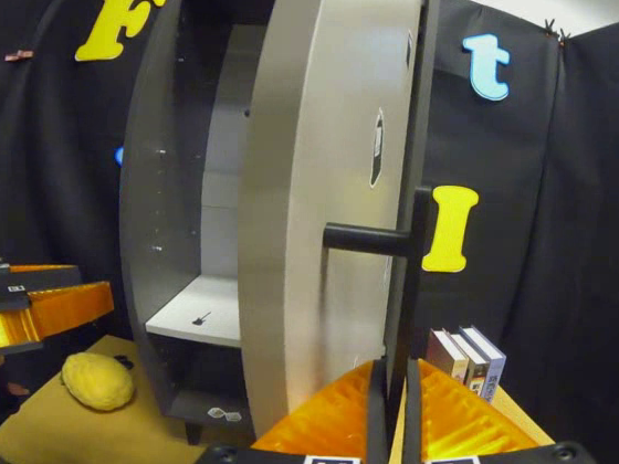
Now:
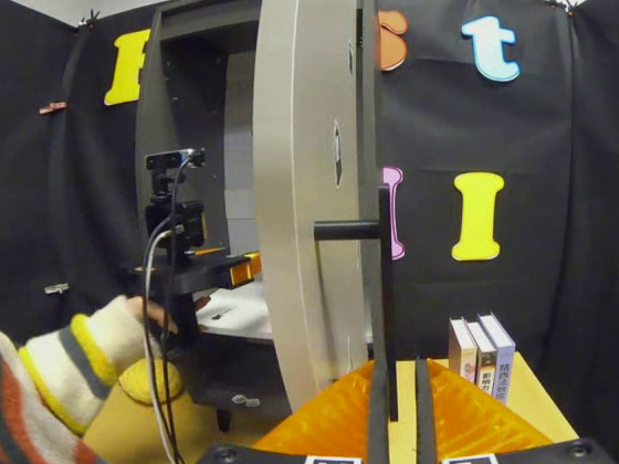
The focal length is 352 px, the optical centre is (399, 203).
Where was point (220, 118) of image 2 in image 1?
[213, 91]
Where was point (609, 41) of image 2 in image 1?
[598, 77]
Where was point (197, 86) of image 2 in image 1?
[199, 52]
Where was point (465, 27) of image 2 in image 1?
[466, 41]
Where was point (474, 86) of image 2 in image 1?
[464, 101]
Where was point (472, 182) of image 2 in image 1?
[449, 195]
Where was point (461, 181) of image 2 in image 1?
[439, 193]
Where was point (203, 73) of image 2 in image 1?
[204, 40]
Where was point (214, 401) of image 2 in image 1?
[183, 414]
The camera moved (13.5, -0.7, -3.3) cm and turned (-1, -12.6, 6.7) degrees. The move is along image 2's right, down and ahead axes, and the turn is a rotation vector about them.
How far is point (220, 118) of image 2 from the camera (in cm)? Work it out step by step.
In image 1: (213, 91)
Lens distortion: too large to triangulate
Estimated depth ≈ 67.4 cm
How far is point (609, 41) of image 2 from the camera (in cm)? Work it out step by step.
In image 1: (598, 77)
Lens distortion: too large to triangulate
Estimated depth ≈ 74.2 cm
